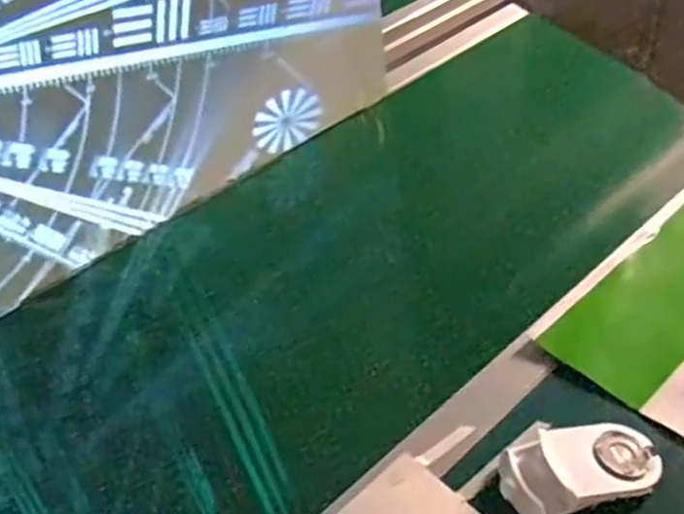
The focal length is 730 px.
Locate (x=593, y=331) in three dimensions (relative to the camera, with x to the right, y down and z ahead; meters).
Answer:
(0.227, 0.067, 0.666)

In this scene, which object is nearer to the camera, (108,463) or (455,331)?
(108,463)

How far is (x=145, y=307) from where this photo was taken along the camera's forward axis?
0.878 m

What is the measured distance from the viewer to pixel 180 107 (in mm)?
799

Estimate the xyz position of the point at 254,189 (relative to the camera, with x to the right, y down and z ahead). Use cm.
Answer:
(-11.2, -8.7, 92.9)

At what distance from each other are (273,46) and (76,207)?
11.29 inches

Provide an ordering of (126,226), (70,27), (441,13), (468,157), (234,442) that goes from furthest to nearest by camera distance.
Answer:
(468,157)
(441,13)
(126,226)
(70,27)
(234,442)

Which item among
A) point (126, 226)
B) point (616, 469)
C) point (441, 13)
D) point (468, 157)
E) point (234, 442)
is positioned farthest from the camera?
point (468, 157)

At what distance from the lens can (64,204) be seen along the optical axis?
2.480ft

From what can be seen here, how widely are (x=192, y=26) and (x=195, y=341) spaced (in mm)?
386

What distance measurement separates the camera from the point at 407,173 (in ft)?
3.398

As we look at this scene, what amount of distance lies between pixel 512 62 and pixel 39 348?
66.9 centimetres

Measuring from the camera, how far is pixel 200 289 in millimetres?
916

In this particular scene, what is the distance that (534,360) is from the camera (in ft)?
2.024

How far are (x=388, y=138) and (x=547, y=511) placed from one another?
2.048 feet

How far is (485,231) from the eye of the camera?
1.031m

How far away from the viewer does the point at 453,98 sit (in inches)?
38.77

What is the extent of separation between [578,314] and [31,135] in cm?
54.7

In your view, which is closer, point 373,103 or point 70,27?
point 70,27

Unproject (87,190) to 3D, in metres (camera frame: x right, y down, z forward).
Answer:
(-0.270, -0.071, 0.768)

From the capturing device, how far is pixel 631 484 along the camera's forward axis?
0.509m

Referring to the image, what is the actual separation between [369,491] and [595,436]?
0.173 meters

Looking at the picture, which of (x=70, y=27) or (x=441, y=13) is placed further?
(x=441, y=13)
